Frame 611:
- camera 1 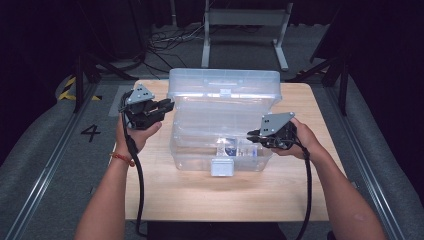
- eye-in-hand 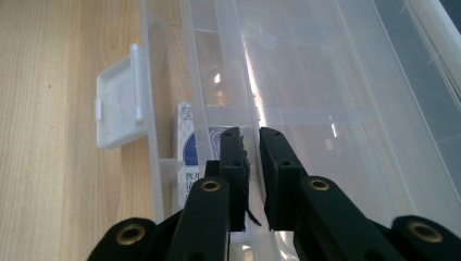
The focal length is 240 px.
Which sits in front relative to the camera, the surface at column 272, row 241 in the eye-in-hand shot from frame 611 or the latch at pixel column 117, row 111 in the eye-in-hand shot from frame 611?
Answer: The surface at column 272, row 241 in the eye-in-hand shot from frame 611
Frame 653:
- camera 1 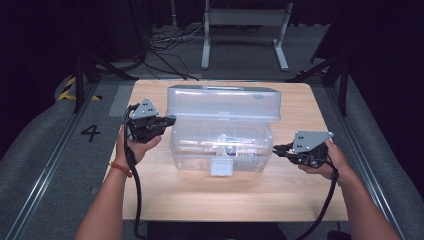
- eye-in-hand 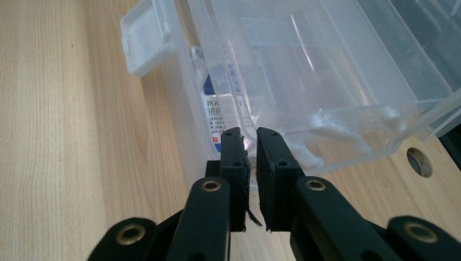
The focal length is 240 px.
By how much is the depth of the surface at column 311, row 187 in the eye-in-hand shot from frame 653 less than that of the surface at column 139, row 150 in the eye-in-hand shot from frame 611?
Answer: 6.8 in
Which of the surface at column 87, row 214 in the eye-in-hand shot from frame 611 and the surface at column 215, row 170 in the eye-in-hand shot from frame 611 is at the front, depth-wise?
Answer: The surface at column 215, row 170 in the eye-in-hand shot from frame 611
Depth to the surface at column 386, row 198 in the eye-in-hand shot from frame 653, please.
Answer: 12.1 in
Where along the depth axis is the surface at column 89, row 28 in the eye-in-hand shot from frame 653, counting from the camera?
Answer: 10.7 in
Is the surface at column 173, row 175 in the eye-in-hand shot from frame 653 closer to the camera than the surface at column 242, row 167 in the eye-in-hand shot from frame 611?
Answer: Nope
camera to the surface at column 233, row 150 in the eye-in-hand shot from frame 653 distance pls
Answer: 3.7 in
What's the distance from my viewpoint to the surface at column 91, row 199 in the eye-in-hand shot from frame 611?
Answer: 8.4 in
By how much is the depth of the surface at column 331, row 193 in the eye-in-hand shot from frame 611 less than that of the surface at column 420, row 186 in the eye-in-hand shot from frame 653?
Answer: 10.7 in
